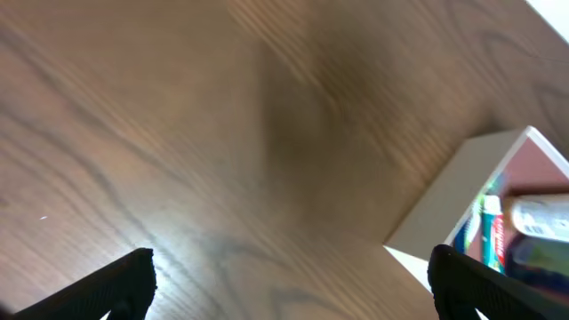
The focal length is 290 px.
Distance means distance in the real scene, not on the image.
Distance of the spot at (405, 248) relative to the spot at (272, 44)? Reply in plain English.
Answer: About 0.288 meters apart.
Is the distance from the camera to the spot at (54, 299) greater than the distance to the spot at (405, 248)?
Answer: no
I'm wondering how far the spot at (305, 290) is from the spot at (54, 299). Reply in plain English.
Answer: Roughly 0.305 meters in a straight line.
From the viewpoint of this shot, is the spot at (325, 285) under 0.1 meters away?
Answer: no
